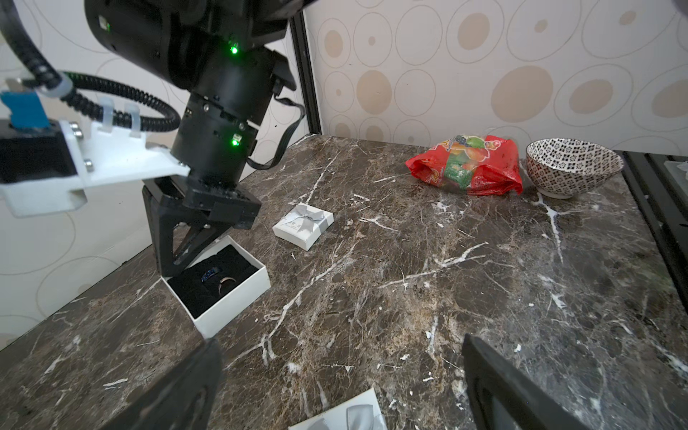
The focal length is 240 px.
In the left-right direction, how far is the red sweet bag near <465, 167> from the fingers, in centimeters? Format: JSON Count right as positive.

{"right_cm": 21.7}

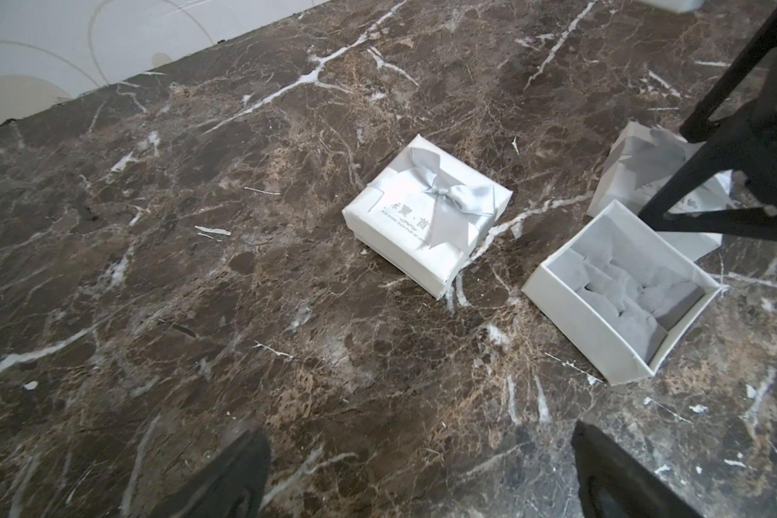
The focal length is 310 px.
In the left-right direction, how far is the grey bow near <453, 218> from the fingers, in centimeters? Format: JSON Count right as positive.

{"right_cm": 1.9}

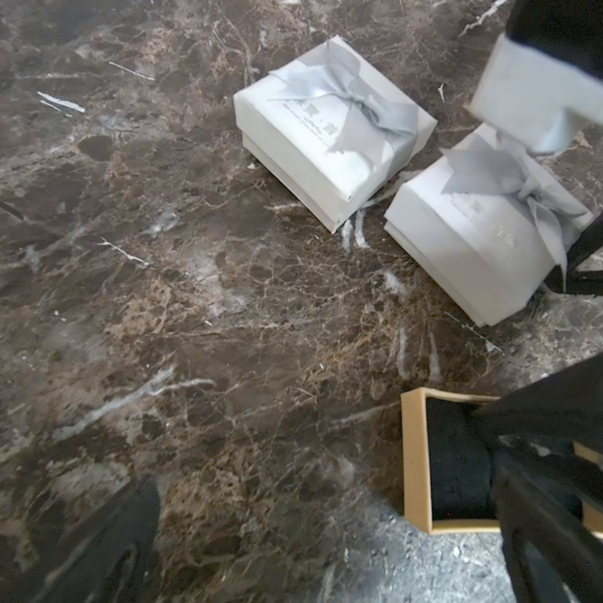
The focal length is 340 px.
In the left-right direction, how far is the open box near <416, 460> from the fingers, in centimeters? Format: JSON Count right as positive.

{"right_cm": 3.6}

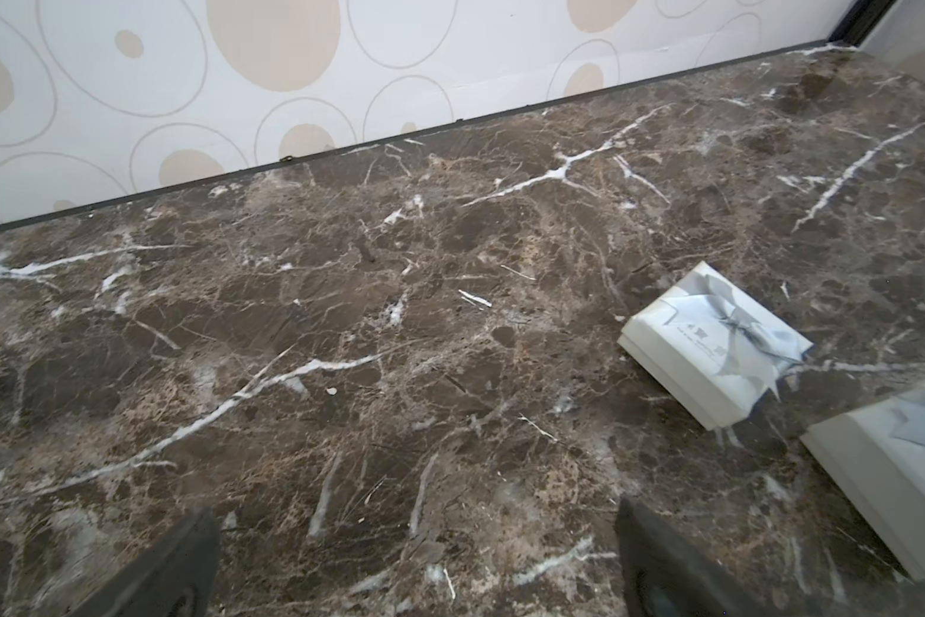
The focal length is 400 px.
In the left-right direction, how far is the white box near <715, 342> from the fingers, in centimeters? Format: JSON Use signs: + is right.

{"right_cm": 17.4}

